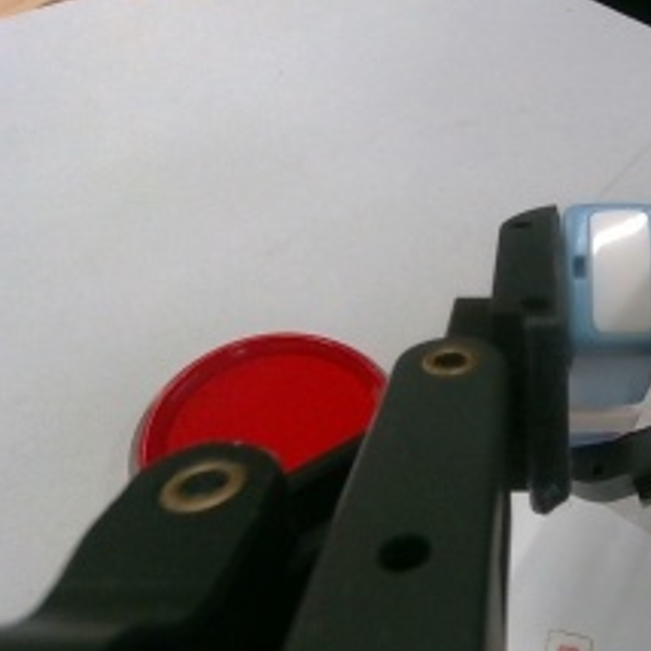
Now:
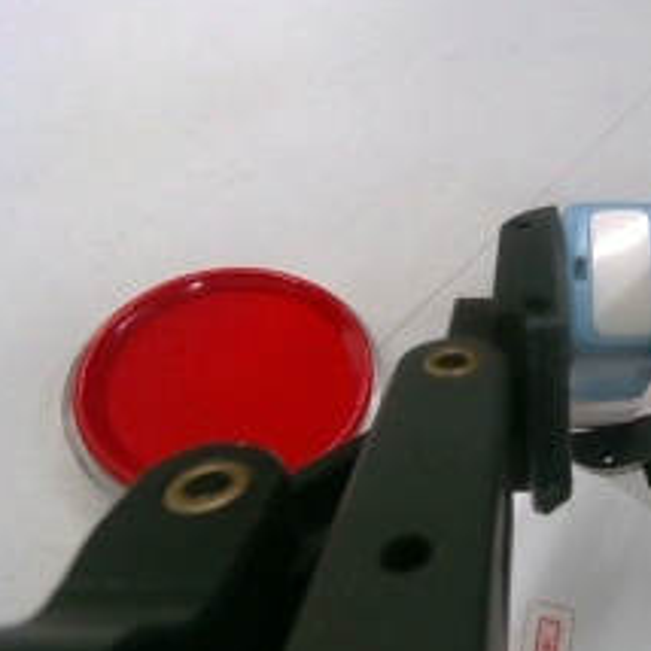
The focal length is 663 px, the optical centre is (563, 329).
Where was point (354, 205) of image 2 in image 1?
[378, 268]
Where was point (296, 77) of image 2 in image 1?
[322, 152]
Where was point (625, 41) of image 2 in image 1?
[625, 94]
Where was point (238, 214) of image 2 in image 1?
[275, 282]
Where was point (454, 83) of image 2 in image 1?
[466, 147]
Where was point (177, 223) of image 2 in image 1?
[222, 294]
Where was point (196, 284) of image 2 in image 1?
[241, 350]
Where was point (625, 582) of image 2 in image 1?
[637, 609]
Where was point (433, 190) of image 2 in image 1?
[450, 249]
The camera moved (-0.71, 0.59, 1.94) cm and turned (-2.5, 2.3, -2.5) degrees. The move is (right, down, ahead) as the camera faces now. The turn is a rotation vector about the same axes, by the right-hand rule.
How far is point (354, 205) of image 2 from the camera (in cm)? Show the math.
Match in image 1: (378, 268)
Lens distortion: small
With the camera's turn undone = (378, 268) rotated by (2.5, -2.3, 2.5) degrees = (351, 229)
Parallax in y = 229 - 205 = 24 px
Pixels from centre = 229 - 329 = -100 px
Depth = (focal length * move down - pixels from centre * move ahead) / parallax = (663 * 0.59 - (-100) * 1.94) / 24 = (391.17 - (-194)) / 24 = 585.17 / 24 = 24.4 cm
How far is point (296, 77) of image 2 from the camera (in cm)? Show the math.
Match in image 1: (322, 152)
Lens distortion: small
With the camera's turn undone = (322, 152) rotated by (2.5, -2.3, 2.5) degrees = (297, 106)
Parallax in y = 106 - 77 = 29 px
Pixels from centre = 106 - 329 = -223 px
Depth = (focal length * move down - pixels from centre * move ahead) / parallax = (663 * 0.59 - (-223) * 1.94) / 29 = (391.17 - (-432.62)) / 29 = 823.79 / 29 = 28.4 cm
